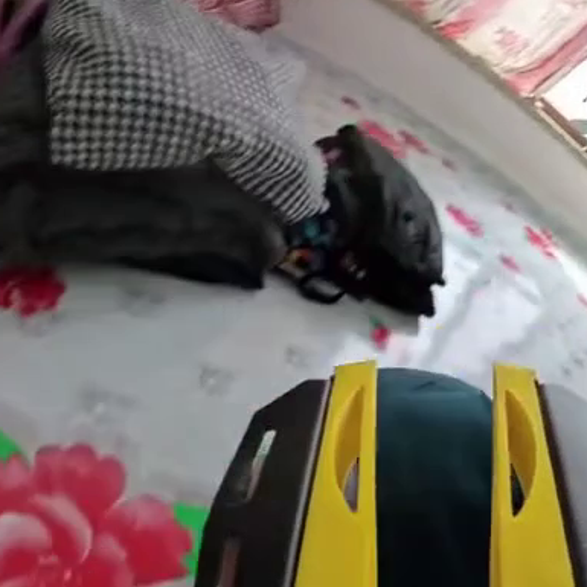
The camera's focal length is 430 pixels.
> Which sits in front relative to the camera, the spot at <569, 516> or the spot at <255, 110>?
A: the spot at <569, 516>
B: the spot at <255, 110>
A
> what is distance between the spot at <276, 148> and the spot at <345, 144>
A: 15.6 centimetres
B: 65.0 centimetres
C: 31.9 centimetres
C
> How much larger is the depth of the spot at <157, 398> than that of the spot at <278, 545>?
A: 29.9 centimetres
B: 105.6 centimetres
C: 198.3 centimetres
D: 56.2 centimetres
A
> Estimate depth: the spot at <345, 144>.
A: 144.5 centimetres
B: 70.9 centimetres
B
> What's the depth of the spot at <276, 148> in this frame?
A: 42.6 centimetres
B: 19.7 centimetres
A
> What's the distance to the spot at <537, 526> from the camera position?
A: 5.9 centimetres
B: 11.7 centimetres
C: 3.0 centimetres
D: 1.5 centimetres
A
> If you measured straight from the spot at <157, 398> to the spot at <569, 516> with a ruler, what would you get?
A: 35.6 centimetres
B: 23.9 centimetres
A
